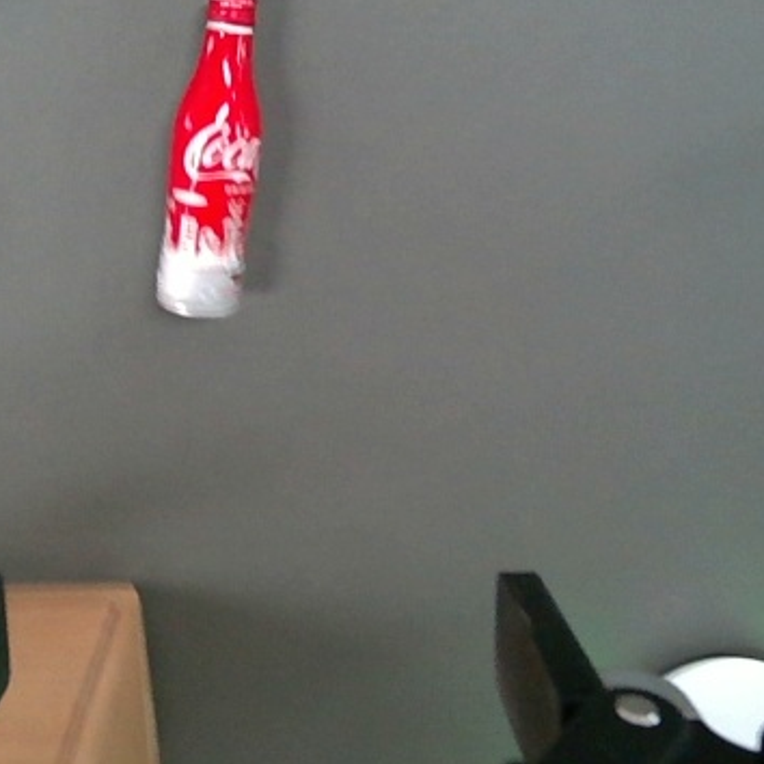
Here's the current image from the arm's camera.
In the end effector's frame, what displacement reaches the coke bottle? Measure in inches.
Left 1.4 in / up 3.9 in / forward 12.8 in
